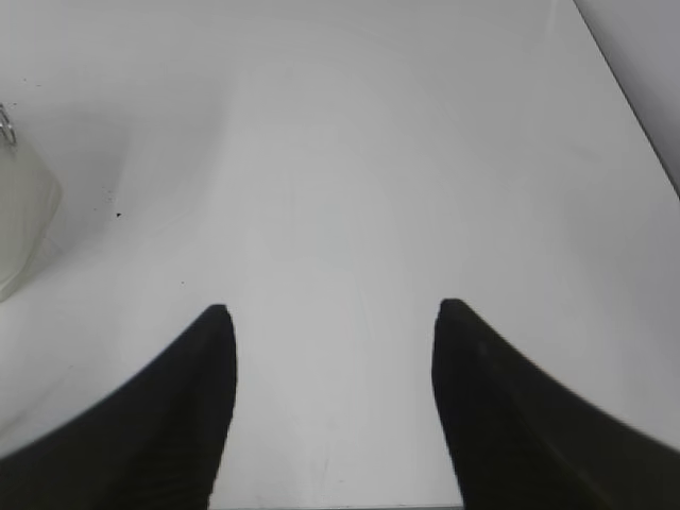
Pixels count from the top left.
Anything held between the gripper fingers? no, nothing
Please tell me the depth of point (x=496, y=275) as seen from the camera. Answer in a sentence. Relative to the camera, point (x=496, y=275) sits at a depth of 41.5 centimetres.
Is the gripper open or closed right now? The gripper is open.
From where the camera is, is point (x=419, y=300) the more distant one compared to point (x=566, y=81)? no
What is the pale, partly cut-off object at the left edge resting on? a white surface
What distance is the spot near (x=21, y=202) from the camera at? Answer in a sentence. In camera coordinates, the spot near (x=21, y=202) has a depth of 37.8 centimetres.
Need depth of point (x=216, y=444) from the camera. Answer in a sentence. The camera is separated from point (x=216, y=444) by 10.3 centimetres.
